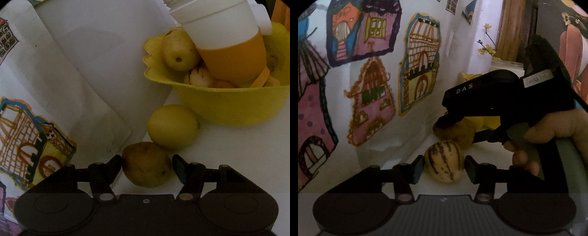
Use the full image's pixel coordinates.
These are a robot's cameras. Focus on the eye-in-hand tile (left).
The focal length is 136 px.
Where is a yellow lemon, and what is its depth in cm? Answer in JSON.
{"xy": [172, 126], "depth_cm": 14.0}
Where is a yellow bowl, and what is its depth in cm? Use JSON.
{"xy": [231, 103], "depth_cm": 8.8}
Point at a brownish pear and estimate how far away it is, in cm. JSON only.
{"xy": [146, 164], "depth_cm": 12.4}
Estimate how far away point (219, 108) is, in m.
0.11
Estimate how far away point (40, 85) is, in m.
0.09
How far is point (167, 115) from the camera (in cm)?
14.5
